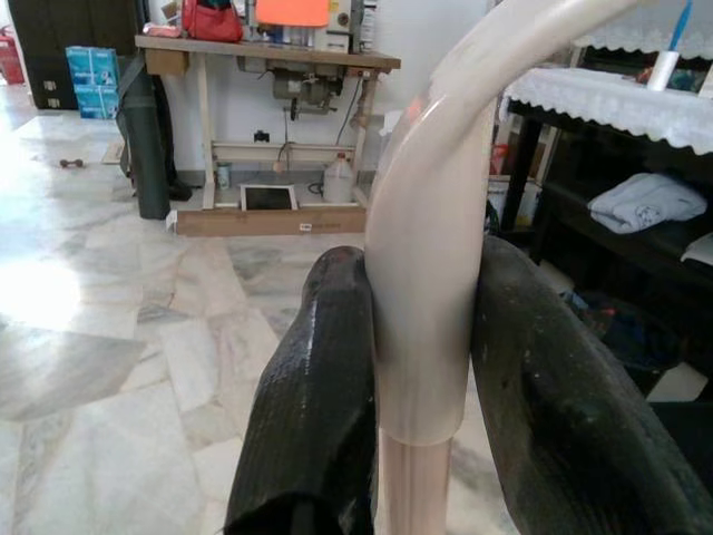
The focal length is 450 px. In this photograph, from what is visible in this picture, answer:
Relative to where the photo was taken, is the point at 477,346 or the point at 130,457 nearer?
the point at 477,346

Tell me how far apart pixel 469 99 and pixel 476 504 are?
103.5 centimetres

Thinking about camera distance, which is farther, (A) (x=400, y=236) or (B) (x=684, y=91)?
(B) (x=684, y=91)

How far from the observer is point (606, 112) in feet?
4.470

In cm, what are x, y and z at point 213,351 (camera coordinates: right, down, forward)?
(-39.5, 25.3, 124.2)

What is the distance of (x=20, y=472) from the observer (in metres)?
0.896

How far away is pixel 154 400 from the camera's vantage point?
1.074m

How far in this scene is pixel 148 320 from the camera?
1330 millimetres

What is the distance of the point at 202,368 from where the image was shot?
3.870 feet

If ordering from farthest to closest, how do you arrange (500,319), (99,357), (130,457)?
(99,357) > (130,457) > (500,319)

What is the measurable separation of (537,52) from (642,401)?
51mm

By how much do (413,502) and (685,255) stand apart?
3.774 ft

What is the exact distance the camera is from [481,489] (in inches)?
37.46

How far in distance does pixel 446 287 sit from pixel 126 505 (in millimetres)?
1016

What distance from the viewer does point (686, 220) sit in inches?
46.47

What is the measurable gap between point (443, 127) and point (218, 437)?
107.6 cm

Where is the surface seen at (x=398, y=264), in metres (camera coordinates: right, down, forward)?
(0.007, 0.001, 0.077)

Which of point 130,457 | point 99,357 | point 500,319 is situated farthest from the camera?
point 99,357

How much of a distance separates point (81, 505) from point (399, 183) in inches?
41.58

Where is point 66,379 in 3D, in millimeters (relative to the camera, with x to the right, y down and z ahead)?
(-713, 294, 1103)

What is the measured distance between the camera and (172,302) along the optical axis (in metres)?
1.416

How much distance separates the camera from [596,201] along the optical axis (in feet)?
4.081

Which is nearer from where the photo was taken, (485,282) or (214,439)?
(485,282)
